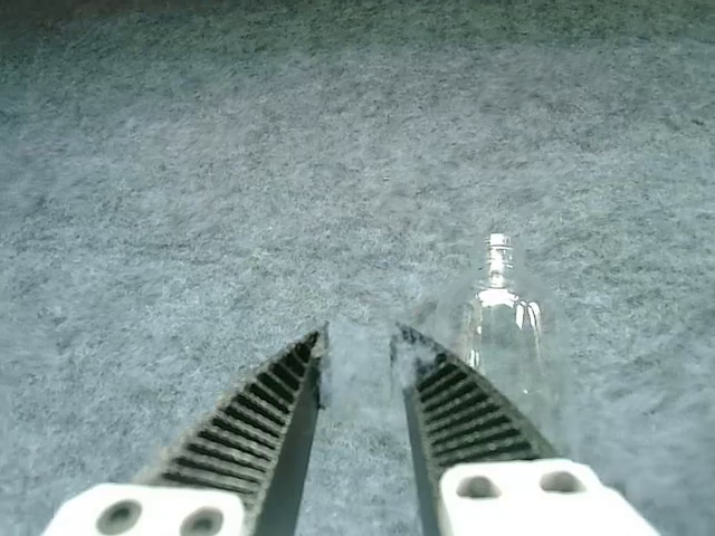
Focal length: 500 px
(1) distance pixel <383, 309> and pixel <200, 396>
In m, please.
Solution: 0.076
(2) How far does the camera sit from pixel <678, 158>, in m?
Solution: 0.214
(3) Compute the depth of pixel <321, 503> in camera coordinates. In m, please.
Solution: 0.163
